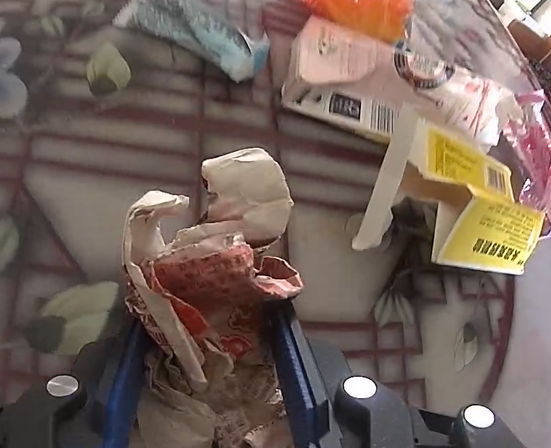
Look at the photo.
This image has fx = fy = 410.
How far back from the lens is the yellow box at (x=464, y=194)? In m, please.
0.177
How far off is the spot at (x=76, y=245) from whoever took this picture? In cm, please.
15.8
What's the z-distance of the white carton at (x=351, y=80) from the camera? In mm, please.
231
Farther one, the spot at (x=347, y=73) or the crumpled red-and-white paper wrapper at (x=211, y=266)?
spot at (x=347, y=73)
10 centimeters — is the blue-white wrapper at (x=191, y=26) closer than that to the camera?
no
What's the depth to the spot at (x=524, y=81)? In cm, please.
44.6
